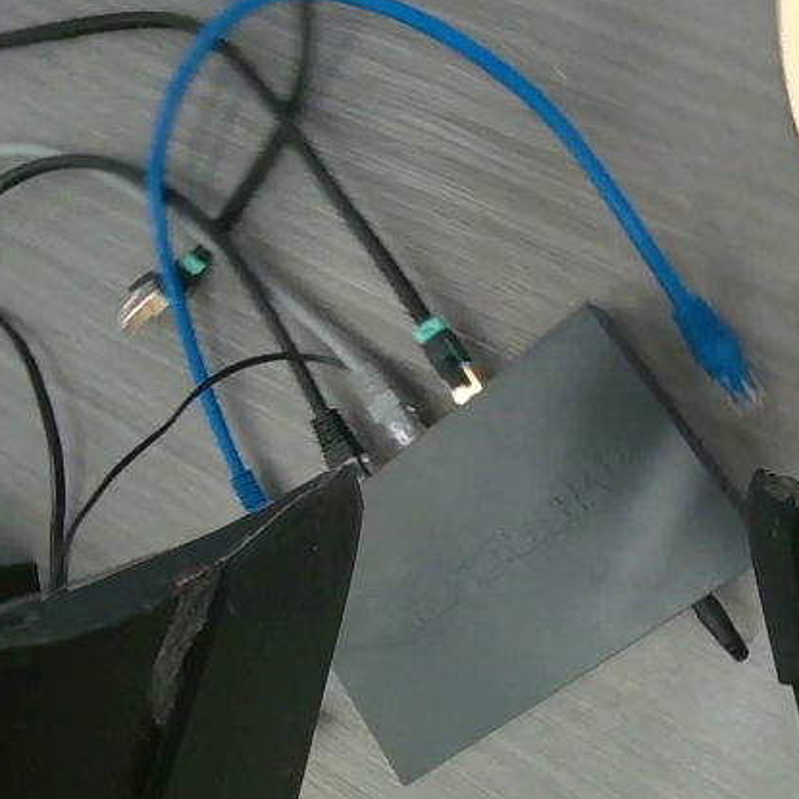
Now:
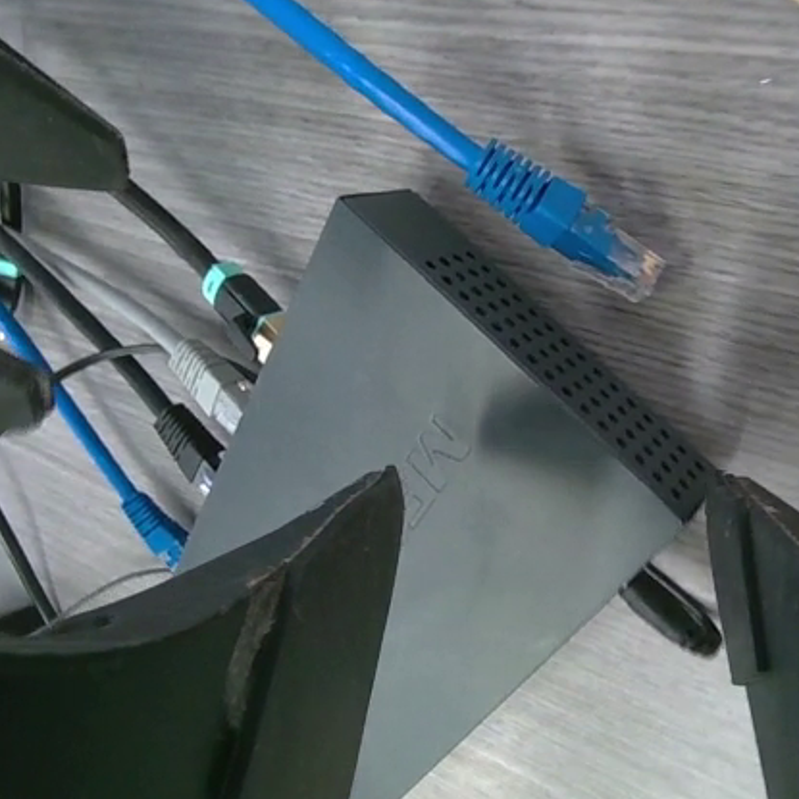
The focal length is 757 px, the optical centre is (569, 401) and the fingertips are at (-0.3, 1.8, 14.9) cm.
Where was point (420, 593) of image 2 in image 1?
[542, 584]
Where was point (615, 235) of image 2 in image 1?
[748, 372]
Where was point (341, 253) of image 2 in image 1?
[567, 341]
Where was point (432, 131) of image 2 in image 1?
[658, 269]
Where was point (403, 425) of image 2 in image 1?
[575, 460]
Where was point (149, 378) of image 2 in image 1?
[314, 384]
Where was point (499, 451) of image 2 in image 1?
[644, 489]
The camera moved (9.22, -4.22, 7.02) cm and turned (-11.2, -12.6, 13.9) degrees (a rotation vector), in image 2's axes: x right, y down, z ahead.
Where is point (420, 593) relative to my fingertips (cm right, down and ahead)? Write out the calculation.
Match in image 1: (542, 584)
Lens distortion: small
With the camera's turn undone = (542, 584) rotated by (11.2, 12.6, -13.9) degrees = (734, 417)
Shift in x = 734 − 420 = 314 px
Pixels from centre = 734 − 569 = 165 px
Depth = (focal length × move right − pixels from centre × move ahead) / shift = (757 × 9.22 − 165 × 7.02) / 314 = (6979.54 − 1158.3) / 314 = 5821.24 / 314 = 18.5 cm
Right of the camera = (x − centre x) × depth / focal length = (420 − 569) × 18.5 / 757 = -3.6 cm
Down from the camera = (y − centre y) × depth / focal length = (593 − 401) × 18.5 / 757 = 4.7 cm
Offset = (right, down, depth) − fingertips = (-3.6, 4.7, 18.5) − (-0.3, 1.8, 14.9) = (-3.3, 2.9, 3.6) cm
Is that point where the fingertips would close? no
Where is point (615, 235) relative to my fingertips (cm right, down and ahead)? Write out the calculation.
Match in image 1: (748, 372)
Lens distortion: small
With the camera's turn undone = (748, 372) rotated by (11.2, 12.6, -13.9) degrees = (912, 143)
Shift in x = 912 − 615 = 297 px
Pixels from centre = 912 − 569 = 343 px
Depth = (focal length × move right − pixels from centre × move ahead) / shift = (757 × 9.22 − 343 × 7.02) / 297 = (6979.54 − 2407.86) / 297 = 4571.68 / 297 = 15.4 cm
Right of the camera = (x − centre x) × depth / focal length = (615 − 569) × 15.4 / 757 = 0.9 cm
Down from the camera = (y − centre y) × depth / focal length = (235 − 401) × 15.4 / 757 = -3.4 cm
Offset = (right, down, depth) − fingertips = (0.9, -3.4, 15.4) − (-0.3, 1.8, 14.9) = (1.2, -5.2, 0.5) cm
Is that point where the fingertips would close? no
